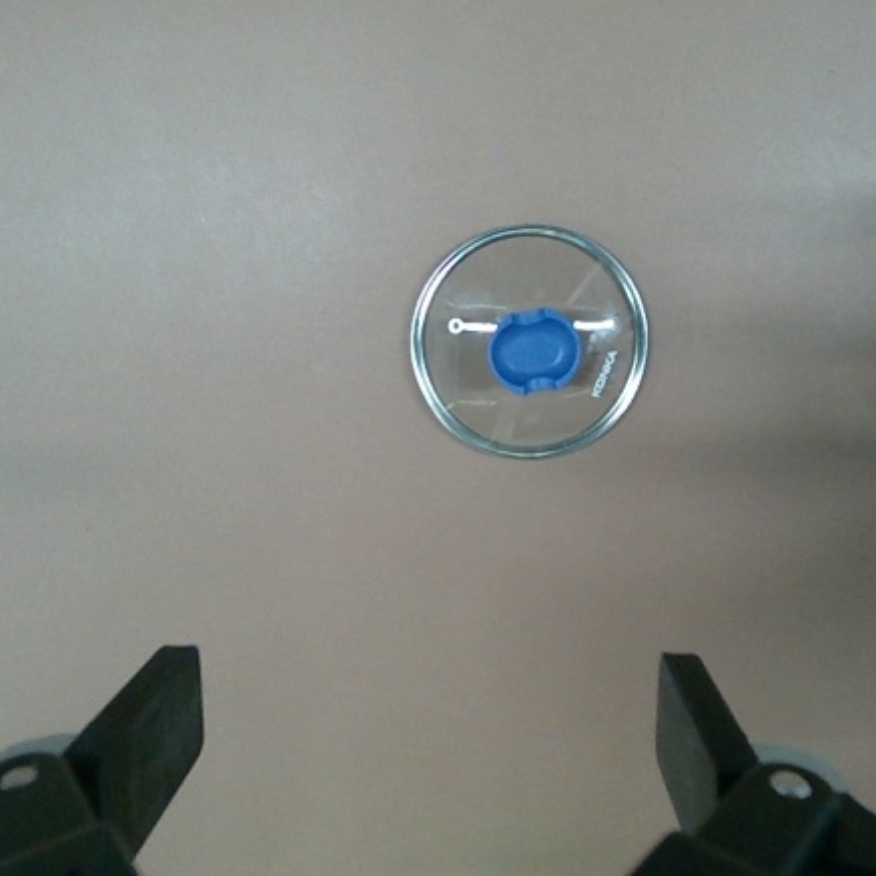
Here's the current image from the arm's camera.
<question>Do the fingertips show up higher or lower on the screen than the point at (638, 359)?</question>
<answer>lower</answer>
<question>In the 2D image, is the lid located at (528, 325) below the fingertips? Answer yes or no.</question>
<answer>no</answer>
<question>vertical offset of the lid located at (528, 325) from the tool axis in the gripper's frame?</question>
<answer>up by 8.3 cm</answer>
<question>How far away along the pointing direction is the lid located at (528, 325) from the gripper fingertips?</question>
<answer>36.6 cm</answer>
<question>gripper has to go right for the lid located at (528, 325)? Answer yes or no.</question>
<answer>yes</answer>
